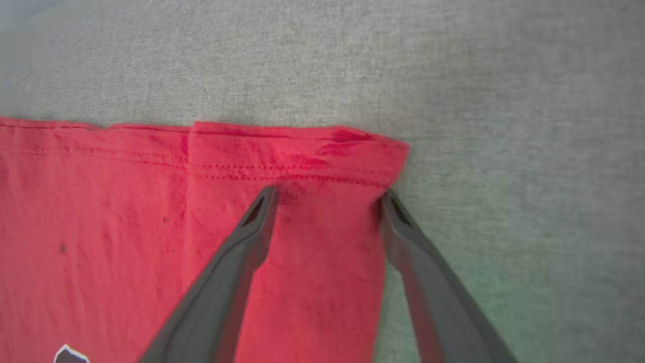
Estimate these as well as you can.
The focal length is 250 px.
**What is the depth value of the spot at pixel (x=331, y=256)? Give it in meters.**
0.109 m

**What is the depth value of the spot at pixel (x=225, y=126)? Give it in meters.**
0.125 m

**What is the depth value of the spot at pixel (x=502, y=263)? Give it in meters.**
0.096 m

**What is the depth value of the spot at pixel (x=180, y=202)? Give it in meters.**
0.134 m

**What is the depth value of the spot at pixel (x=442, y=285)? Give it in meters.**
0.065 m

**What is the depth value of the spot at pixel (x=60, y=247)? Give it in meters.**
0.160 m

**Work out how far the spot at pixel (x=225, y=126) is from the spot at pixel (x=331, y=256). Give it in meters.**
0.083 m

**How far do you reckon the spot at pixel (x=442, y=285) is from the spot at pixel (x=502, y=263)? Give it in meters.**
0.051 m

